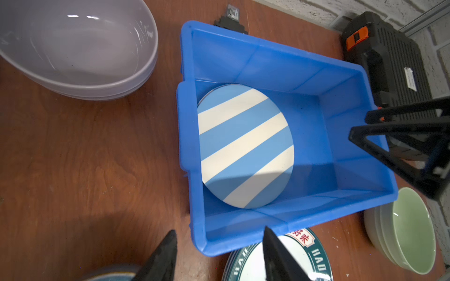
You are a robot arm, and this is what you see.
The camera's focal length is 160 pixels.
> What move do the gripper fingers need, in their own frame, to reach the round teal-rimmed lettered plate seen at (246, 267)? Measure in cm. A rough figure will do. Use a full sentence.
The fingertips need to go 4 cm to the right, 17 cm down and 7 cm forward.
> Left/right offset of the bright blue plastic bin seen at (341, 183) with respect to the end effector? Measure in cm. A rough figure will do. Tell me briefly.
About 27 cm to the right, I think.
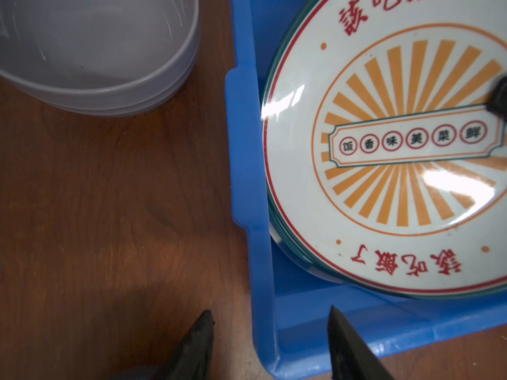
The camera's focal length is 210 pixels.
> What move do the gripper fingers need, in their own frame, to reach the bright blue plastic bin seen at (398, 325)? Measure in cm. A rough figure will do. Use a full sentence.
The fingertips need to go 8 cm to the right, 4 cm down and 2 cm forward.
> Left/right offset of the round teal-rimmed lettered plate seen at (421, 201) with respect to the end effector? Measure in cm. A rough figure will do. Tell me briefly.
About 12 cm to the right, I think.
